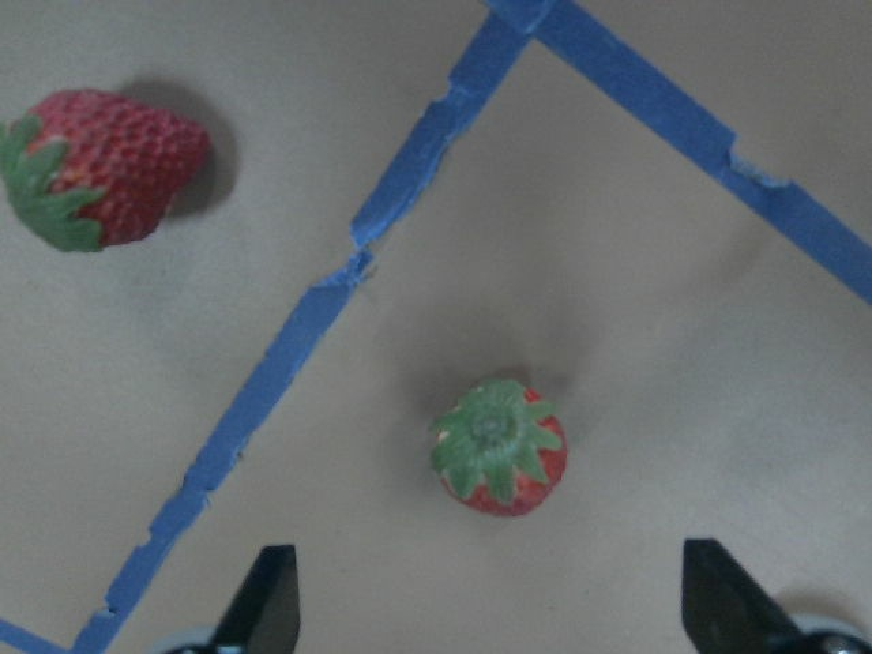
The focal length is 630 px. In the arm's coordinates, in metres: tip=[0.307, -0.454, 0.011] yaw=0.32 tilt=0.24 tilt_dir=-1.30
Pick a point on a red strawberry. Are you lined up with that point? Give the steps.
Red strawberry: at (96, 162)
Going straight down, the gripper lands at: (482, 510)
Offset right in the picture ≈ -0.073 m
Offset up in the picture ≈ 0.100 m
Picture right, in the arm's axes = (cos(yaw), sin(yaw)) = (cos(0.32), sin(0.32)) = (0.949, 0.315)
Picture up, in the arm's axes = (-sin(yaw), cos(yaw)) = (-0.315, 0.949)
Move = offset right × picture right + offset up × picture up = -0.073 × (0.949, 0.315) + 0.100 × (-0.315, 0.949) = (-0.101, 0.072) m
Goal = tip + move = (0.307, -0.454) + (-0.101, 0.072) = (0.206, -0.382) m
Length of the move = √((-0.101)² + 0.072²) = 0.124 m
Lined up (within 0.02 m)? 0.124 ≥ 0.02, so no
